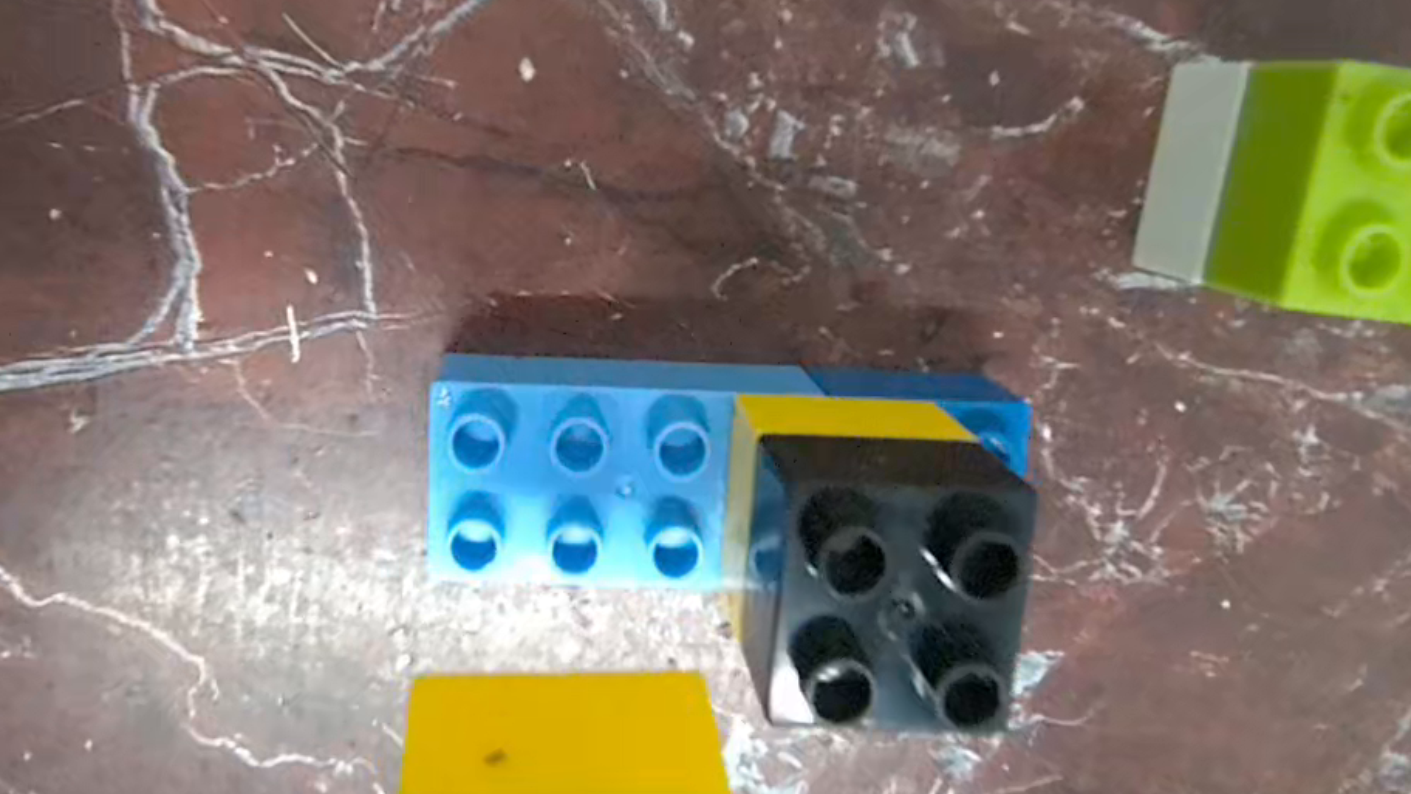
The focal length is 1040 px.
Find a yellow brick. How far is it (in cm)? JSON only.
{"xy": [511, 740], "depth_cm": 10.2}
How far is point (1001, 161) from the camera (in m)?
0.178
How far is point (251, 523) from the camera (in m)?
0.189
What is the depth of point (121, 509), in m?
0.188
